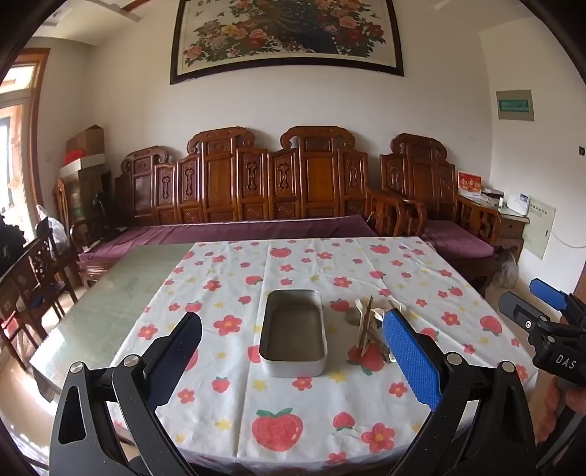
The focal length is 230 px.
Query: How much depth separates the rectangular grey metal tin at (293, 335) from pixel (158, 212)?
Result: 1.08 m.
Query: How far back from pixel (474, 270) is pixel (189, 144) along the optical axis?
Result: 0.40 m.
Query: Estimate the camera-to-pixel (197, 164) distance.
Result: 1.48 m.
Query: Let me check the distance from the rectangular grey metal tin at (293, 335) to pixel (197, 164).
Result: 1.48 m.
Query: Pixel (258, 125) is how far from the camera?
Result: 1.42 m.
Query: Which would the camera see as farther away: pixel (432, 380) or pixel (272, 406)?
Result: Pixel (272, 406).
